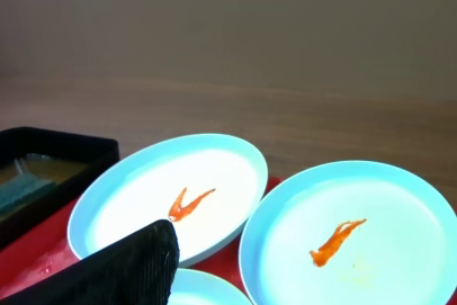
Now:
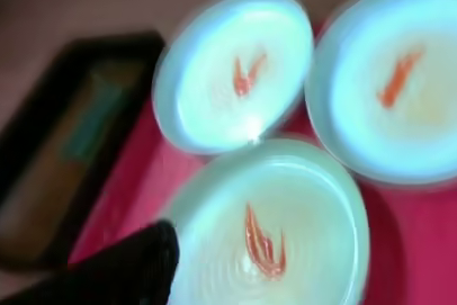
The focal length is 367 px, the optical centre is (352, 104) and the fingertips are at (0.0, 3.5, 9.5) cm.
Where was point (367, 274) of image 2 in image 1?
out of view
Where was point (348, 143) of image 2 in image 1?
[269, 291]
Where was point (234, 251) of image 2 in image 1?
out of view
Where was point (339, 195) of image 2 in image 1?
out of view
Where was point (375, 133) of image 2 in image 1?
[299, 286]
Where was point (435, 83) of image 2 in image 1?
[368, 252]
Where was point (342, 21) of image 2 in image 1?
[297, 179]
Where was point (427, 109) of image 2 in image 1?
[356, 274]
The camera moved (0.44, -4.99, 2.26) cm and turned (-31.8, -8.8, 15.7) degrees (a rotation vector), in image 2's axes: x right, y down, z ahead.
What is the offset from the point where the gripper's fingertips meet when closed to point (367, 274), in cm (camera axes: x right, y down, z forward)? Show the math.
Same point in image 1: out of view, so can't triangulate
Depth by eye: about 22.6 cm
Right of the camera = (x - centre x) * depth / focal length = (367 - 352) * 22.6 / 367 = 0.9 cm
Down from the camera = (y - centre y) * depth / focal length = (274 - 104) * 22.6 / 367 = 10.5 cm
From the fingertips = (right, down, depth) - fingertips = (0.9, 10.5, 22.6) - (0.0, 3.5, 9.5) = (0.9, 7.0, 13.1) cm
Between the fingers? no
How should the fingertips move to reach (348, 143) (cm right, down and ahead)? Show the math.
Same point in image 1: (269, 291)
Lens distortion: small
Corrected for the turn = (269, 291) rotated by (31.8, 8.8, -15.7) degrees = (354, 80)
Disparity in y = 80 - 143 = -63 px
Pixels from centre = 80 - 104 = -24 px
Depth = (focal length * move down - pixels from centre * move ahead) / disparity = (367 * (-4.99) - (-24) * 2.26) / (-63) = (-1831.33 - (-54.24)) / (-63) = -1777.09 / (-63) = 28.2 cm
Right of the camera = (x - centre x) * depth / focal length = (348 - 352) * 28.2 / 367 = -0.3 cm
Down from the camera = (y - centre y) * depth / focal length = (143 - 104) * 28.2 / 367 = 3.0 cm
From the fingertips = (right, down, depth) - fingertips = (-0.3, 3.0, 28.2) - (0.0, 3.5, 9.5) = (-0.3, -0.5, 18.7) cm
Between the fingers? no
